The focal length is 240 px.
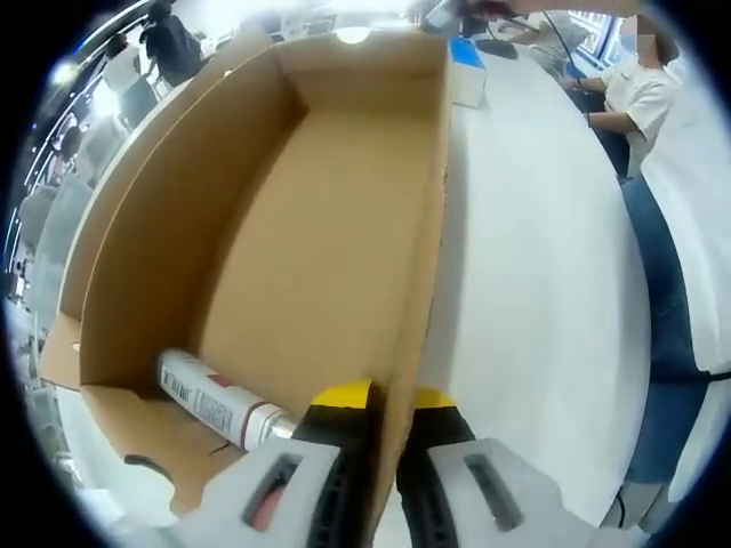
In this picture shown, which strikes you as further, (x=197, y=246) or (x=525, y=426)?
(x=197, y=246)

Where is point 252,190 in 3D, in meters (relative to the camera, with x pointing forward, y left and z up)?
(0.172, 0.104, 0.074)

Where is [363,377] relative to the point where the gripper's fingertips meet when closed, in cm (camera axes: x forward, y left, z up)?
(0.7, 0.6, -0.6)

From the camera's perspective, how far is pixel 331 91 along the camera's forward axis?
174 millimetres

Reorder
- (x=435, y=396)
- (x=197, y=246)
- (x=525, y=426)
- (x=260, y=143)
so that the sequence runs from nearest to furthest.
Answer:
(x=435, y=396) < (x=525, y=426) < (x=197, y=246) < (x=260, y=143)

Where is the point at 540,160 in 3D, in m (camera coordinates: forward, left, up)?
(0.179, -0.163, 0.118)

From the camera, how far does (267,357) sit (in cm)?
13.7

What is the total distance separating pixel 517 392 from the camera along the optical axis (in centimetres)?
12.1

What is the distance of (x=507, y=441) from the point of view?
111 millimetres

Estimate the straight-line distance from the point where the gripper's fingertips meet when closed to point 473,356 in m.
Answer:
0.06

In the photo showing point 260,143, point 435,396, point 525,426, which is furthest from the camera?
point 260,143

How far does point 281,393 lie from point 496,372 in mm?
133

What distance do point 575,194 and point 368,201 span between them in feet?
0.66

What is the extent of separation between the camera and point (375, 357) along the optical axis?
0.13m

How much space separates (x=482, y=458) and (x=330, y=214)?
161mm

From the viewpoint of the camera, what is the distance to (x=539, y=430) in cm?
11.0

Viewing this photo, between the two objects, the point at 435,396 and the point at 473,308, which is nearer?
the point at 435,396

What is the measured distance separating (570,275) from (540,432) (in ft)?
0.38

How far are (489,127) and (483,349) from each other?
0.711ft

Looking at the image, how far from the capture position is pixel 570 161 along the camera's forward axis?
18.0cm

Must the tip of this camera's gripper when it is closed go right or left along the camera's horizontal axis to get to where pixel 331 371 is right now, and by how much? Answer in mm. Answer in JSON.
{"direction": "left", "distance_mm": 25}

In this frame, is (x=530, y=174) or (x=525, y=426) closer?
(x=525, y=426)

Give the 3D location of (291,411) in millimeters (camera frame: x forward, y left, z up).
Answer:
(126, 53, -82)

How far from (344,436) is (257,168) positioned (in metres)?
0.21

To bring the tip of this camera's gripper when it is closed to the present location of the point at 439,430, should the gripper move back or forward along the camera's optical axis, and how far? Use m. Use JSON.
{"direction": "back", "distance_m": 0.057}

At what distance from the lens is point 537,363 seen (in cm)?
12.5

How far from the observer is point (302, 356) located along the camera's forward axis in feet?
0.45
